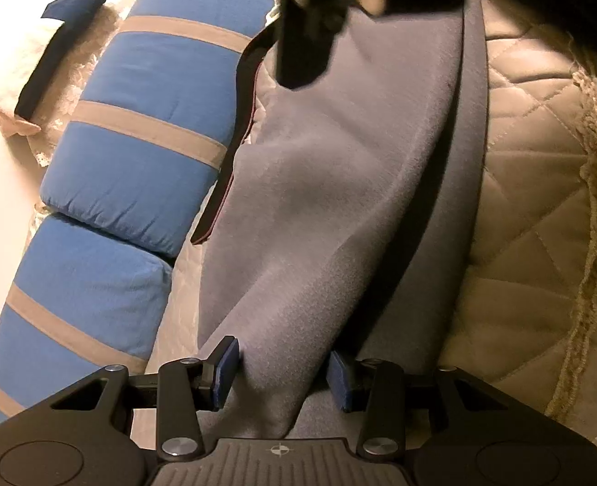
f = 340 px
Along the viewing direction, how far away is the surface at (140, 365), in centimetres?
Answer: Estimated at 56.6 cm.
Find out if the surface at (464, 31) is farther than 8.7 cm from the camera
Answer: Yes.
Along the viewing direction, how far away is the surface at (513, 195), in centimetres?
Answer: The camera is 12.8 cm from the surface at (513, 195).
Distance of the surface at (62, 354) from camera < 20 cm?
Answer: No.
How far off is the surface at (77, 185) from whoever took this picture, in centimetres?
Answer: Around 54.5 cm.
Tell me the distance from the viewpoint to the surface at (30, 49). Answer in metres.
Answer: It's roughly 0.506 m from the lens.
